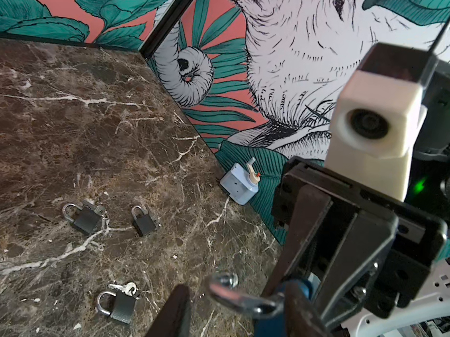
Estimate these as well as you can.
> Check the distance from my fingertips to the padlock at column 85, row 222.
My estimate: 0.367 metres.
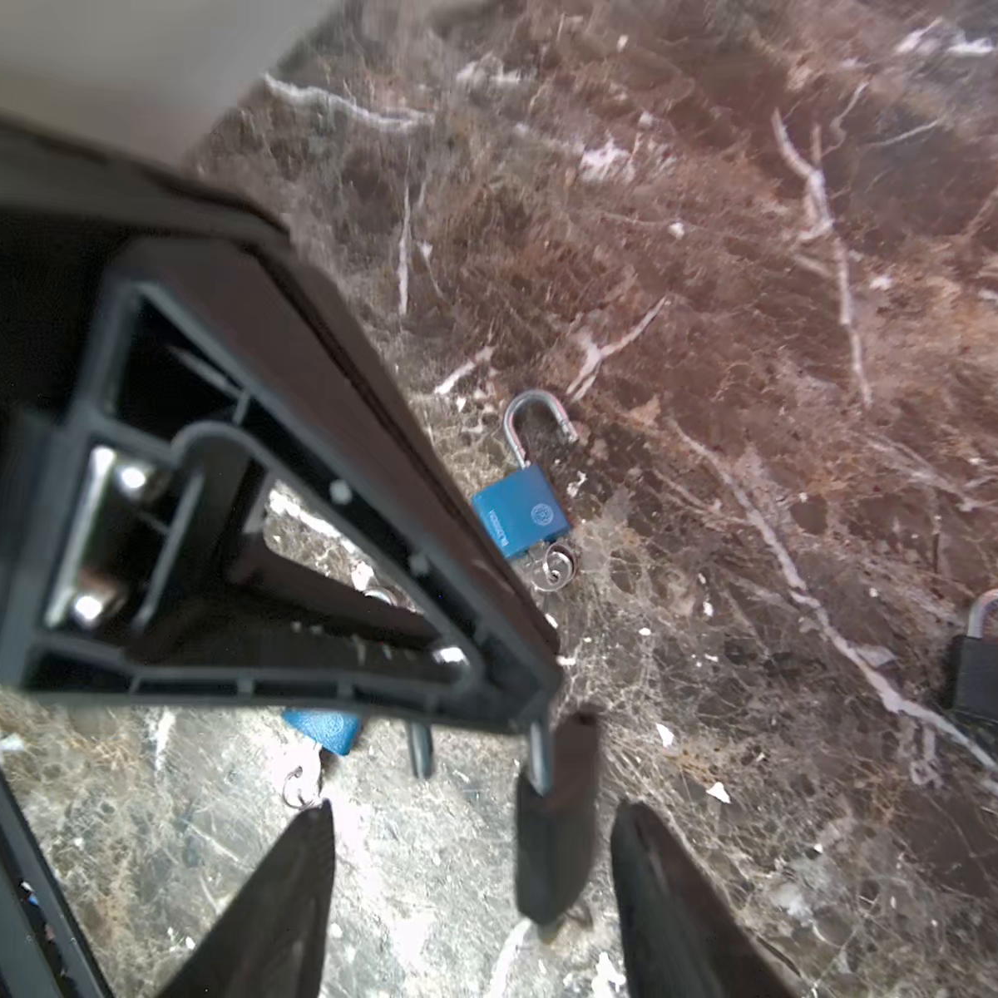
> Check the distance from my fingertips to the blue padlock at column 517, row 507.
My estimate: 0.180 metres.
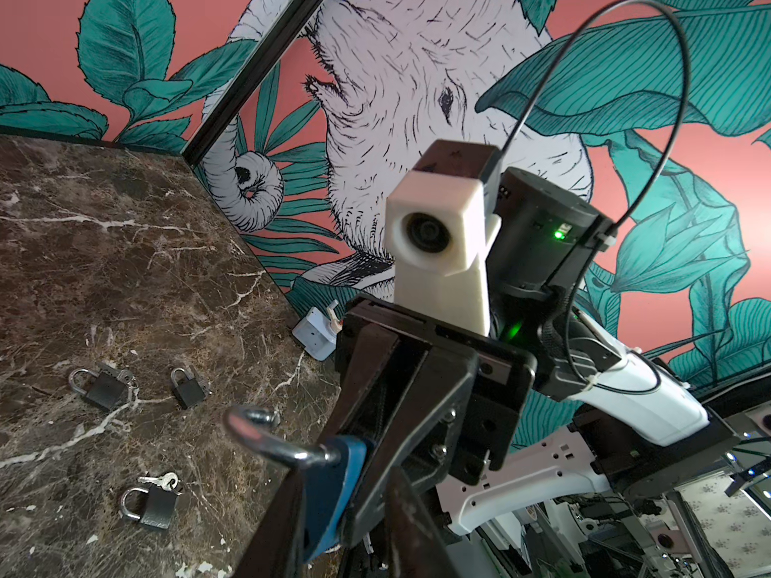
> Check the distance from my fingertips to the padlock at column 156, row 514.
My estimate: 0.332 metres.
